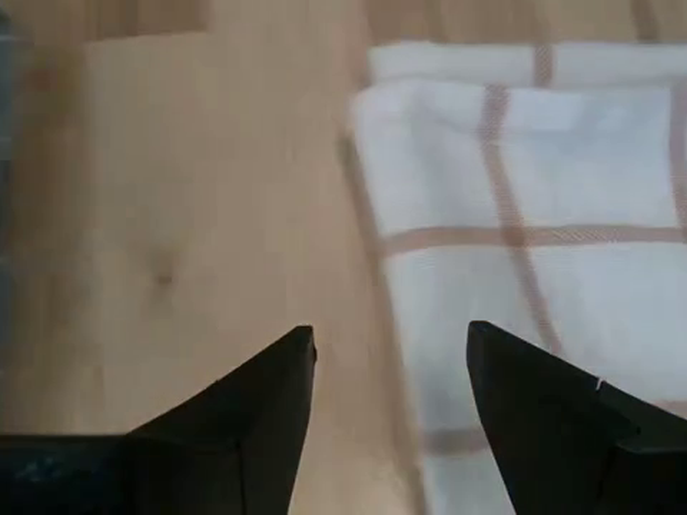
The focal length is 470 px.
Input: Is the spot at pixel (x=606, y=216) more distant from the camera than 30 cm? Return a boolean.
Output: False
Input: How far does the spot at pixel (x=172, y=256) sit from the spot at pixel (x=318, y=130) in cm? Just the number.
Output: 6.4
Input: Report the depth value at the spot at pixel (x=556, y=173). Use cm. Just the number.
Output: 16.2
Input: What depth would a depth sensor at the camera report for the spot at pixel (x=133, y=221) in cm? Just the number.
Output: 15.0
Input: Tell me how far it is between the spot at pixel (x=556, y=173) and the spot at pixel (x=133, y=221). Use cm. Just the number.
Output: 14.4
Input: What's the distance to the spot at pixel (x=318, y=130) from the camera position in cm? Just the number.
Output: 16.0
